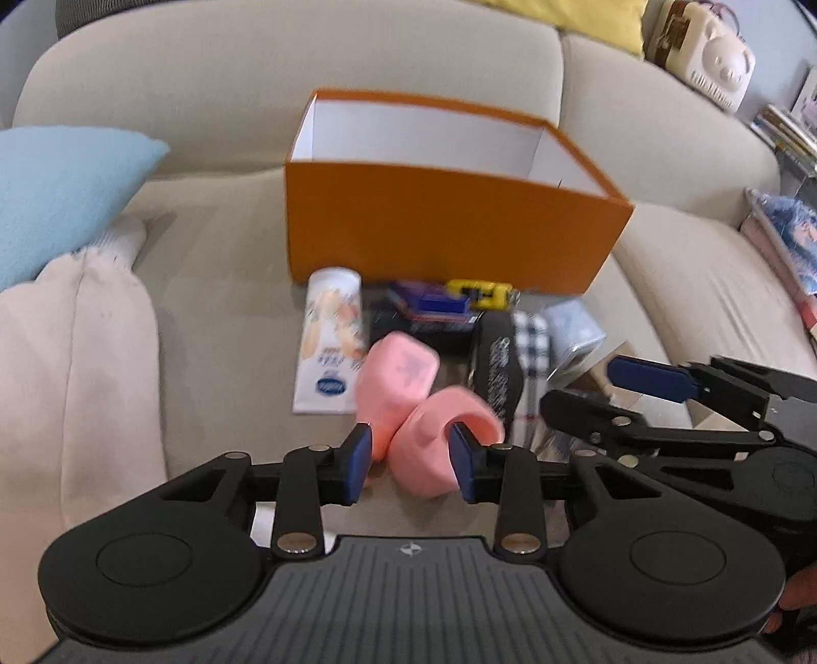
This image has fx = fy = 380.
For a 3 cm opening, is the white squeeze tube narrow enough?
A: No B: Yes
A
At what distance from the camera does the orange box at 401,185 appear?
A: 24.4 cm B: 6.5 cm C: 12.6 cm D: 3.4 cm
A
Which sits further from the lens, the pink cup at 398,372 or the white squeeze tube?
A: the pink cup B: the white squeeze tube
B
